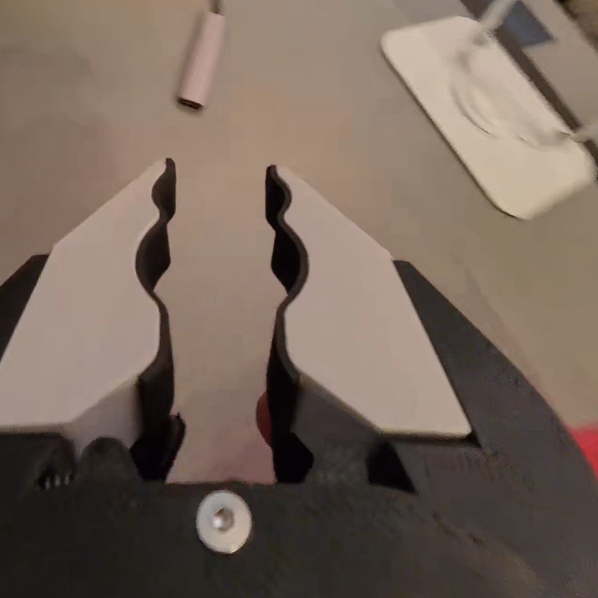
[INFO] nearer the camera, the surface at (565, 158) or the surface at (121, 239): surface at (121, 239)
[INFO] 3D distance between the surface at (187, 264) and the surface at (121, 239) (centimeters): 21.4
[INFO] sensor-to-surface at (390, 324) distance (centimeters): 8.5
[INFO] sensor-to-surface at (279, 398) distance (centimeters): 8.2
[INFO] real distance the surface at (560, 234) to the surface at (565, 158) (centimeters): 9.7
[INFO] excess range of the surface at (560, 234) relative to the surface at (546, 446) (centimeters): 40.3
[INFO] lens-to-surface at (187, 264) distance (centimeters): 30.2
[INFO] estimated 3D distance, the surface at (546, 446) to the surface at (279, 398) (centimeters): 3.7
